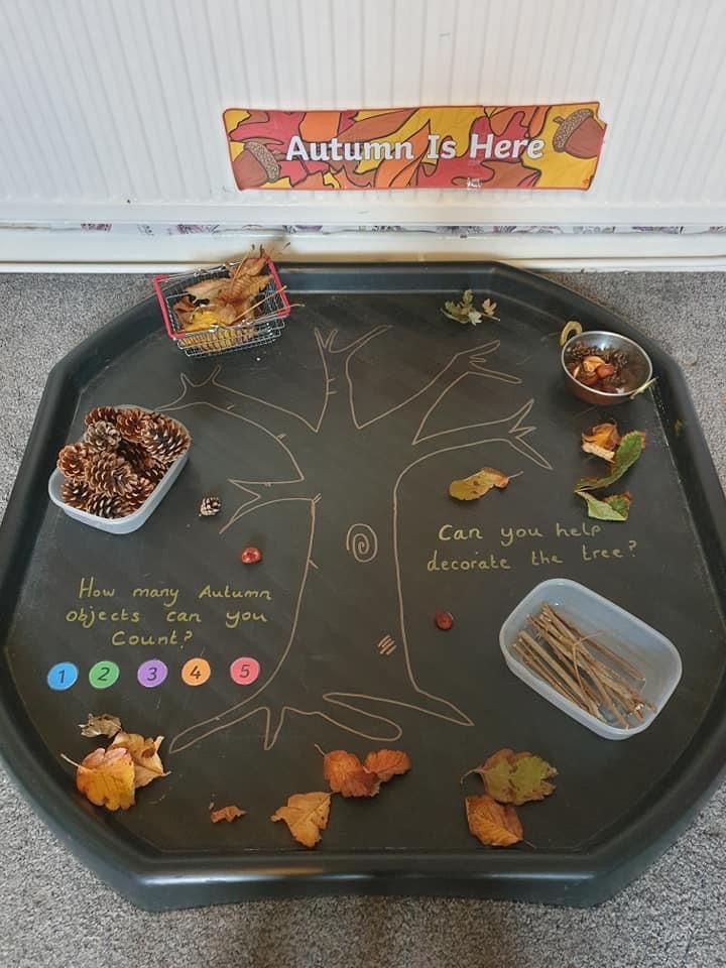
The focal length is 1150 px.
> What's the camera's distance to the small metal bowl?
5.7 feet or so.
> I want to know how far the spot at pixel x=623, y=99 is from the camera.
The spot at pixel x=623, y=99 sits about 5.4 feet away.
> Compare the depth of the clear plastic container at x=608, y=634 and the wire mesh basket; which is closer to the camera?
The clear plastic container is closer to the camera.
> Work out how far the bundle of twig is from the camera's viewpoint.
4.7 feet or so.
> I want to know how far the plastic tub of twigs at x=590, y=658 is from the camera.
Around 4.7 feet.
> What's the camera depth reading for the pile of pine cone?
I'd say 5.1 feet.
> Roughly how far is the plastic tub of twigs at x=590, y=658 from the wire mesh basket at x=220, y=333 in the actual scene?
About 2.5 feet, straight-line.
